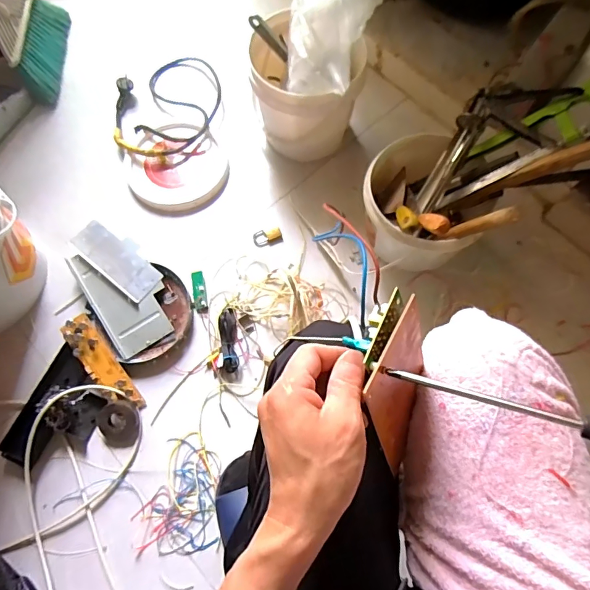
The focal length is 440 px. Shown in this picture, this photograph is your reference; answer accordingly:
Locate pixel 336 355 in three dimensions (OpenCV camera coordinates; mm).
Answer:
(31, 45, 328)

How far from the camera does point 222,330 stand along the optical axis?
85.4 centimetres

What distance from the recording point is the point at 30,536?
0.729 m

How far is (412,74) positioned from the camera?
3.237 ft

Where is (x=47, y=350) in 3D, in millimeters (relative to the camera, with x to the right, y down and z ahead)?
(-479, 107, 847)

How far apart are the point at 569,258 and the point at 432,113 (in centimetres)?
43.3

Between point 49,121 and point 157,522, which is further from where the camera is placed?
point 49,121

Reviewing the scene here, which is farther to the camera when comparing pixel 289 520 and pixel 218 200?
pixel 218 200

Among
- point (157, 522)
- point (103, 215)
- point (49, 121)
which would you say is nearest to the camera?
point (157, 522)

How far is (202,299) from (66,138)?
50.6cm

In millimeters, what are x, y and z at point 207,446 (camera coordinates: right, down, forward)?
(-157, 270, 782)

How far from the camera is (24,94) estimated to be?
3.193ft

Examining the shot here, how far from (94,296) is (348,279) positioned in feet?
1.630

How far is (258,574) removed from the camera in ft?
0.881

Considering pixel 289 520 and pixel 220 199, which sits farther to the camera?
pixel 220 199

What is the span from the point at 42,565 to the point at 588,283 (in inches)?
43.30

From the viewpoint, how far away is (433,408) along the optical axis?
0.399 meters

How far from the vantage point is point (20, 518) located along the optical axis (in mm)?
735

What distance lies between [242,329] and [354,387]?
558mm

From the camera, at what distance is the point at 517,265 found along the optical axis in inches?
34.85

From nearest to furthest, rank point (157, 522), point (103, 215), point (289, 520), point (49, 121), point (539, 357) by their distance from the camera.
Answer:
point (289, 520) → point (539, 357) → point (157, 522) → point (103, 215) → point (49, 121)

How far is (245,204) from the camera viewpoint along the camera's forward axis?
37.23 inches

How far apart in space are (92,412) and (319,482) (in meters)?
0.666
